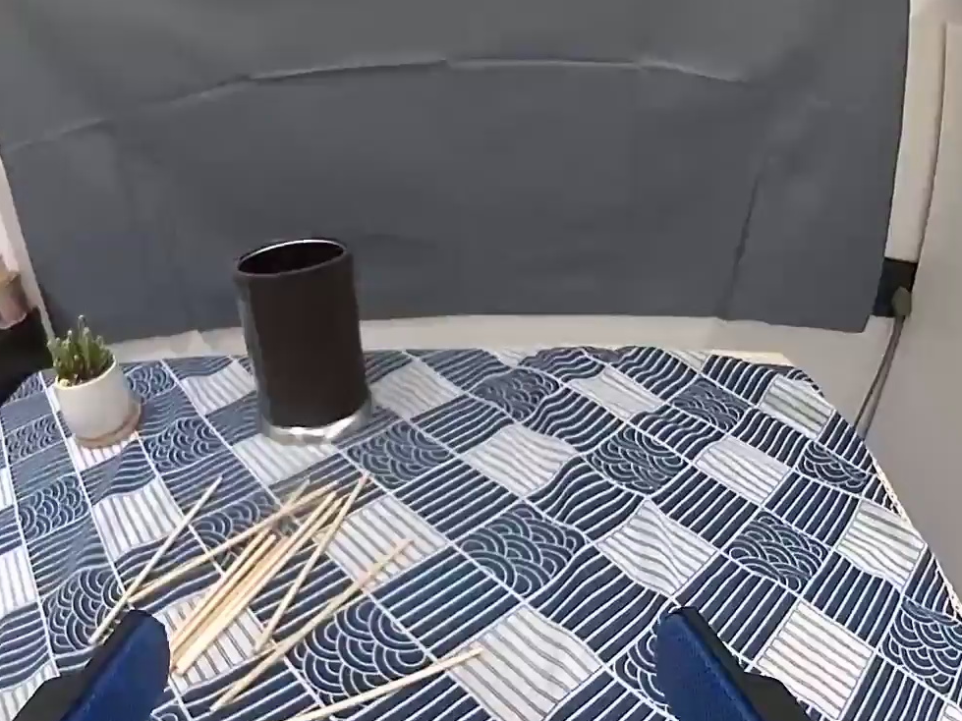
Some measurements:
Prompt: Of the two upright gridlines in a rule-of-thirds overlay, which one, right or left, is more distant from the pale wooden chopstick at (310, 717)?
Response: Right.

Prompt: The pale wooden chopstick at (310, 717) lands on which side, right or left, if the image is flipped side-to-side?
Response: Right.

